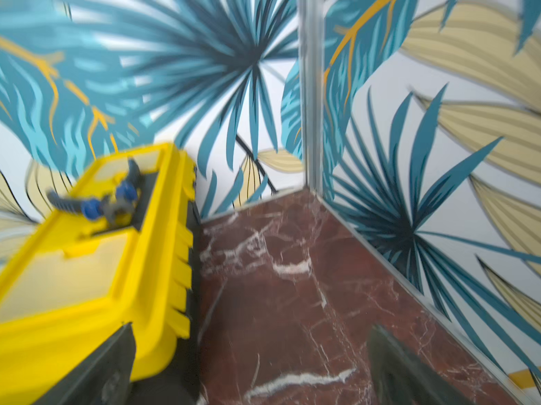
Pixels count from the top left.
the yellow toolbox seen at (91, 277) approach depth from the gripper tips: 84mm
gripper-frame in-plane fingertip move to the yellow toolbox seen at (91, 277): 134mm to the left, then 51mm down
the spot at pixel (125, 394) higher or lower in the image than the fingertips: lower
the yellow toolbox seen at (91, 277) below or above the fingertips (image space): above
